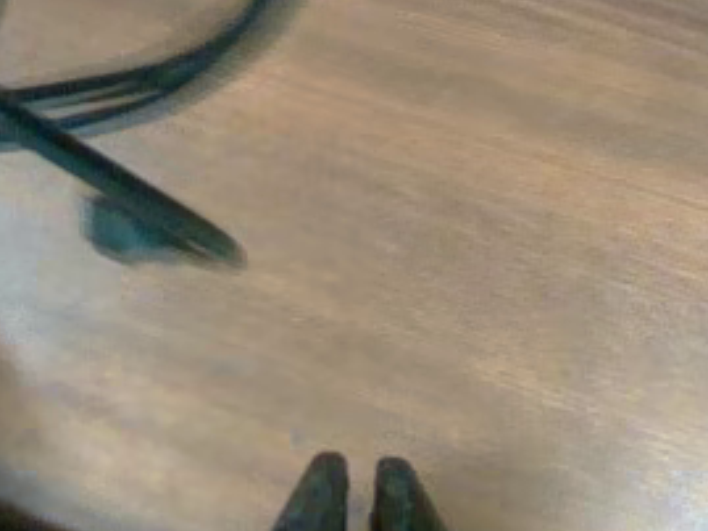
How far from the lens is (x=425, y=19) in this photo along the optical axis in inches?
16.67

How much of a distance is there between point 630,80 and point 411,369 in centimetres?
17.2

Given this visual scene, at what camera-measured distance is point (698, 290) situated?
38.4 centimetres

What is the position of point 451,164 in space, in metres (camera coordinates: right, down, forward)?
(0.047, -0.050, 0.412)

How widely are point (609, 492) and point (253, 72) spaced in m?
0.26

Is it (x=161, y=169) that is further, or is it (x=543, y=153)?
(x=161, y=169)

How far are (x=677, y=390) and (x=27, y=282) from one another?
0.32 metres

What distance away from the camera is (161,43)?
449 millimetres

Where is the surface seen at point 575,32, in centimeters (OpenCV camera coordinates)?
(10.8, -11.4, 40.8)

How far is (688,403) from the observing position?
380 mm

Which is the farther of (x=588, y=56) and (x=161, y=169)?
(x=161, y=169)

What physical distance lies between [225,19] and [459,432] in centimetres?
24.1

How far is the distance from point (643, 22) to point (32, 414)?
14.12 inches

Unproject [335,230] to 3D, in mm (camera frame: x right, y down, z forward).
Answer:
(-9, -18, 419)

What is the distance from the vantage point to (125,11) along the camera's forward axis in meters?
0.46

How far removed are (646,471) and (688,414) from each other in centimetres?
3.1

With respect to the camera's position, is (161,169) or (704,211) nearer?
(704,211)

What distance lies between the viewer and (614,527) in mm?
380

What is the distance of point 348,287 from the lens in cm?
41.5

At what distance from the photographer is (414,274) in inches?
16.12

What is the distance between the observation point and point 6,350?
445mm
